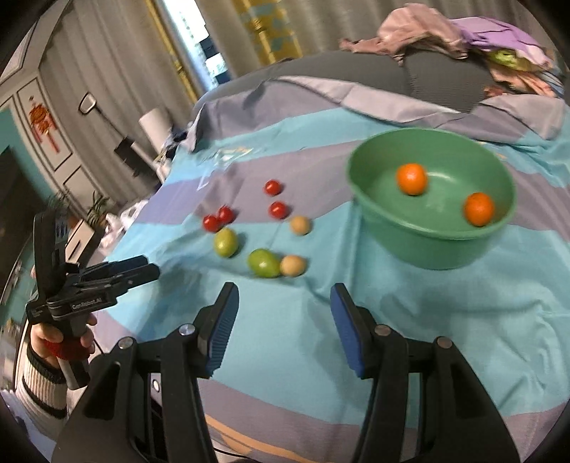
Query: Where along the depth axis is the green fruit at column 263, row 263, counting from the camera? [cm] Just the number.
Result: 24.6
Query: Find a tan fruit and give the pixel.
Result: column 292, row 265
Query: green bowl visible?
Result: Yes
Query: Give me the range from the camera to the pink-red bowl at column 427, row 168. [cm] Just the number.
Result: Can't see any pink-red bowl
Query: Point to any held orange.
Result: Held orange not visible
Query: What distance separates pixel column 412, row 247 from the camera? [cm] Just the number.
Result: 17.1
